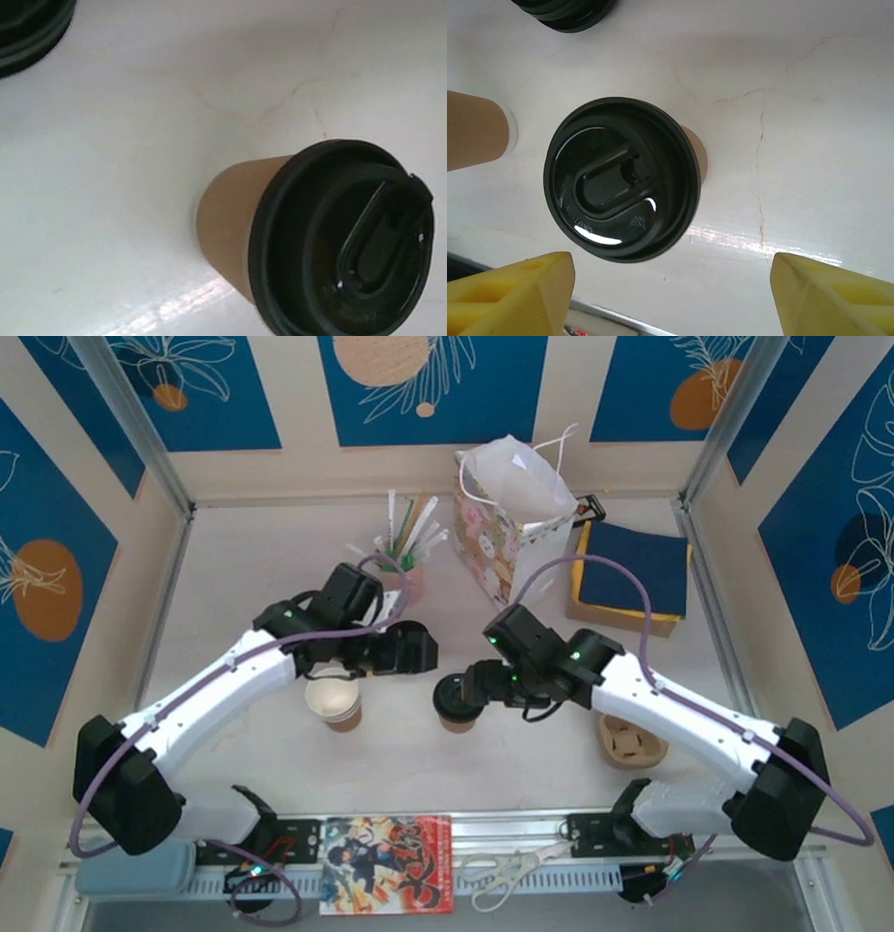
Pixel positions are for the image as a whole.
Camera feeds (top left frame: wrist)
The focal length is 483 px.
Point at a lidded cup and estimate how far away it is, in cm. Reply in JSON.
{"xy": [339, 247], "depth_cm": 17.8}
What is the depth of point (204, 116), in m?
0.257
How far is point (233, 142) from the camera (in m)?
0.268
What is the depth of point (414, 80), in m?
0.338
